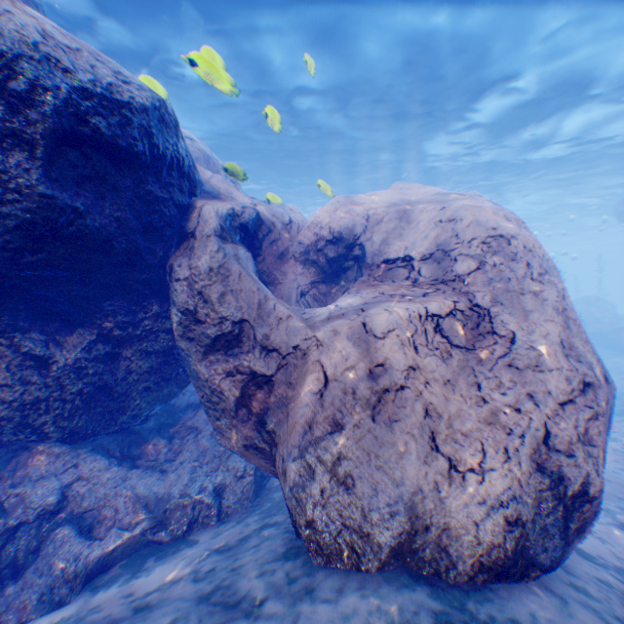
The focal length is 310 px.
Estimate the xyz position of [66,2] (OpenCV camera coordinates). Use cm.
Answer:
(-723, -913, 920)

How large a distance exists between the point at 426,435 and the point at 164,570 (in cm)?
365

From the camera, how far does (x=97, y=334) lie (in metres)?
4.60

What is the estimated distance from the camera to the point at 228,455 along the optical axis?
19.4 ft

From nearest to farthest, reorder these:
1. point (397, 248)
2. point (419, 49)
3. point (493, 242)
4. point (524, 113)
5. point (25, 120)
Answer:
point (25, 120), point (493, 242), point (397, 248), point (419, 49), point (524, 113)

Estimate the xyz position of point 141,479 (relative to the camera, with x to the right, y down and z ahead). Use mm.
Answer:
(-2918, 2868, 5352)

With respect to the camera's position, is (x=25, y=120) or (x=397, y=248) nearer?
(x=25, y=120)

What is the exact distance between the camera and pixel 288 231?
6.37 m

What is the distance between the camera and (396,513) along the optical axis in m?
3.06

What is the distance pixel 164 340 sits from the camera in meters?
5.25

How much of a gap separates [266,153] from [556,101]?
14.8 metres

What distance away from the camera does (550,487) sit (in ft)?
10.3

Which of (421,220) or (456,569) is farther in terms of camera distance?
(421,220)

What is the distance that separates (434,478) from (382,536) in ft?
2.47

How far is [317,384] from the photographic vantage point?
3.88 meters

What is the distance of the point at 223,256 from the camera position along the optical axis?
448 cm

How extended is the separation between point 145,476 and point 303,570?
12.4 ft

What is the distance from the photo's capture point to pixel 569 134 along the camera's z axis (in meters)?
16.7

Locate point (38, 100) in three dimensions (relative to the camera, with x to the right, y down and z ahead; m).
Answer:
(-2.60, -2.01, 2.96)

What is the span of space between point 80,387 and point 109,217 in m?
2.47

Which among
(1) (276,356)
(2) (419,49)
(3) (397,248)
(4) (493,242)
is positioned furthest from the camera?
(2) (419,49)

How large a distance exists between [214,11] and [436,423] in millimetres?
12734
